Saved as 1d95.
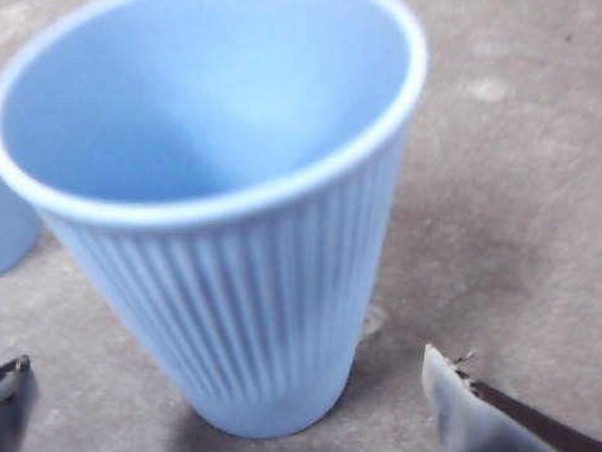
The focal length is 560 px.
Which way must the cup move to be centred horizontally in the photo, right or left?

Right

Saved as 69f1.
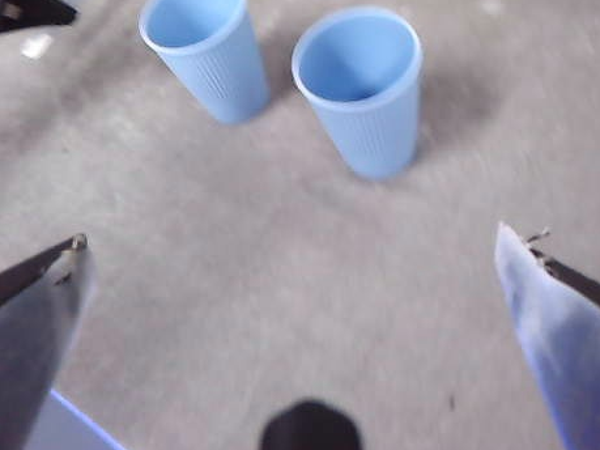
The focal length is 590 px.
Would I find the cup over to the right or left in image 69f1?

Left

